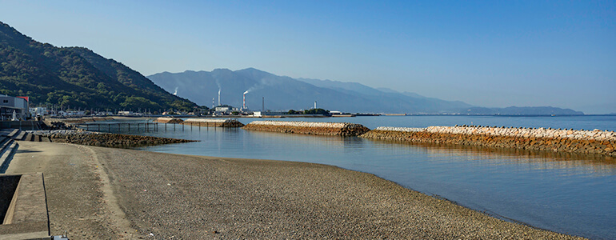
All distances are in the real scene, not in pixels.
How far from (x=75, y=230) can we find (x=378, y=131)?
4387 cm

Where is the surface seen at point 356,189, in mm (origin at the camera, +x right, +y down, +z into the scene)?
(1598, 2284, 12312)

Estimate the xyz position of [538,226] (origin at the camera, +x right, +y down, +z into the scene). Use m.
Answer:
(5.60, 2.59, 9.05)

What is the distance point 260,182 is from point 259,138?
32942mm

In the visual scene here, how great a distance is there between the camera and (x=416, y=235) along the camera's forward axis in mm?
7426

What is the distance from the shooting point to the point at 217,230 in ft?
23.3

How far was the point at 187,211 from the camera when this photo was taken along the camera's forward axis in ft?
27.5

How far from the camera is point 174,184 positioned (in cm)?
1174

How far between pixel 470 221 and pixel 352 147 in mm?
23945

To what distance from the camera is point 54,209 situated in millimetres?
7457

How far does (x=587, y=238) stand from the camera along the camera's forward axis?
8.30 metres

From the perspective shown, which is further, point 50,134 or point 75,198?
point 50,134

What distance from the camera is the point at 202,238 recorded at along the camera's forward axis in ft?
21.6

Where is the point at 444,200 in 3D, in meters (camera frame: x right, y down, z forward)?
(4.18, 2.47, 11.44)

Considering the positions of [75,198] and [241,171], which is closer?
[75,198]

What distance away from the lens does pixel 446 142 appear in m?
37.2

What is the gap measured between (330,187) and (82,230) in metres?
7.62

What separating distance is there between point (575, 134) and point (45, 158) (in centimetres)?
3601

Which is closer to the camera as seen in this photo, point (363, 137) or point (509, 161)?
point (509, 161)

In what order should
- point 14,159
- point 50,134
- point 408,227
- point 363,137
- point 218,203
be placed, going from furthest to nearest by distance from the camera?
point 363,137, point 50,134, point 14,159, point 218,203, point 408,227

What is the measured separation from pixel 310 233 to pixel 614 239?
6.85 m

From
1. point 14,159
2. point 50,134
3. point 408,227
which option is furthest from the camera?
point 50,134

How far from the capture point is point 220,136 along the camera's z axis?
168ft
